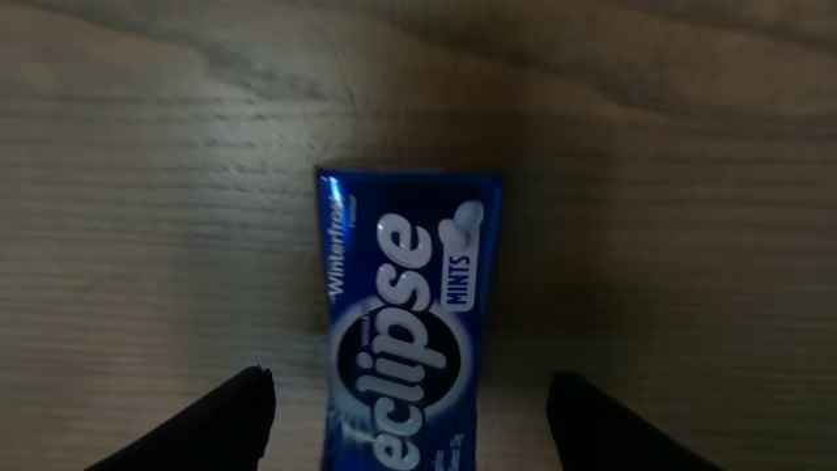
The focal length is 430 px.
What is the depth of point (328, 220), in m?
0.083
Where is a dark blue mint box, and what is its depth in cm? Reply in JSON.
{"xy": [408, 223], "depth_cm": 8.1}
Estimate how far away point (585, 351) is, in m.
0.116
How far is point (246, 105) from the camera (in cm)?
9.9
